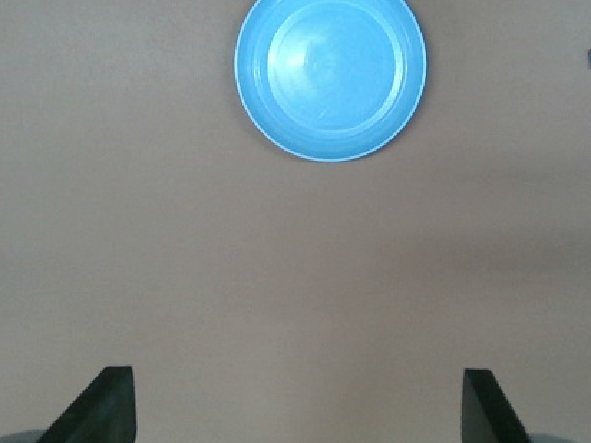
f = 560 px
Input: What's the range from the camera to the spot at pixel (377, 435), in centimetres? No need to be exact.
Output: About 69 cm.
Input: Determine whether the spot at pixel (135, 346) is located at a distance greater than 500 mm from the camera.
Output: Yes.
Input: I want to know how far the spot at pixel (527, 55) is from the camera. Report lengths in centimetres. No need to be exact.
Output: About 57 cm.
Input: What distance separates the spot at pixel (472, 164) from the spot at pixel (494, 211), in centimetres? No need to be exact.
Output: About 6 cm.
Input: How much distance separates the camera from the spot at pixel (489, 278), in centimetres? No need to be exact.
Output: About 63 cm.
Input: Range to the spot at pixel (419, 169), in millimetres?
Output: About 610 mm.
